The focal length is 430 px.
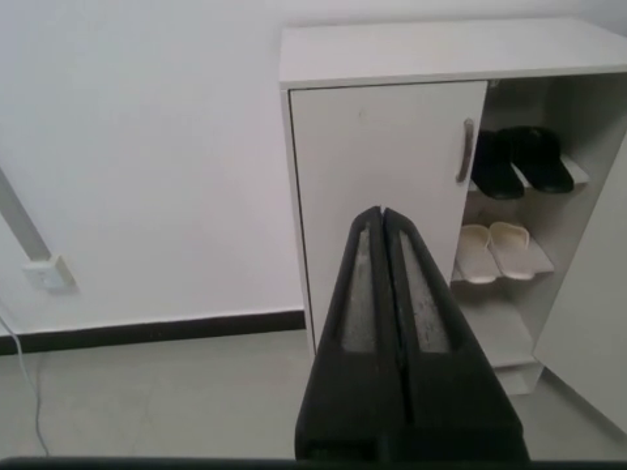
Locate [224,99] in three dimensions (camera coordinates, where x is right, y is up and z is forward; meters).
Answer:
(-0.145, 0.221, 0.718)

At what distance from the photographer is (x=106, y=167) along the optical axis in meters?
0.79

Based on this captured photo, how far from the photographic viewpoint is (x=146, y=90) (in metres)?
0.71

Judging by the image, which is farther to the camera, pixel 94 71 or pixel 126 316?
pixel 126 316

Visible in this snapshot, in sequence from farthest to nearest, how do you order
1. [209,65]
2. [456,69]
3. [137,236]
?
[137,236]
[209,65]
[456,69]

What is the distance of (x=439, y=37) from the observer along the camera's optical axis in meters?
0.56

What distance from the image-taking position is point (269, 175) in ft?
2.65

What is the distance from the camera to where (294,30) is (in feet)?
2.08

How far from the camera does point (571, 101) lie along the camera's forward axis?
65.6 cm

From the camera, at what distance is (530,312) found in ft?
2.75

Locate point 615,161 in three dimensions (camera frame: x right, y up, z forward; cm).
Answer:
(41.0, 10.0, 55.0)

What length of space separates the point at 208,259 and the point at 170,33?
1.443 feet

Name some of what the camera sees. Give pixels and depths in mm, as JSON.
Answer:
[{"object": "closed door", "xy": [375, 196], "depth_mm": 536}]

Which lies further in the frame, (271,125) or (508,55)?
(271,125)

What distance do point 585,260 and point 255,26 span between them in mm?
622

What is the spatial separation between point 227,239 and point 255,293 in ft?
0.54

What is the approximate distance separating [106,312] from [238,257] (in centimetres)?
34.3

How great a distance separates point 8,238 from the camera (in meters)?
0.87
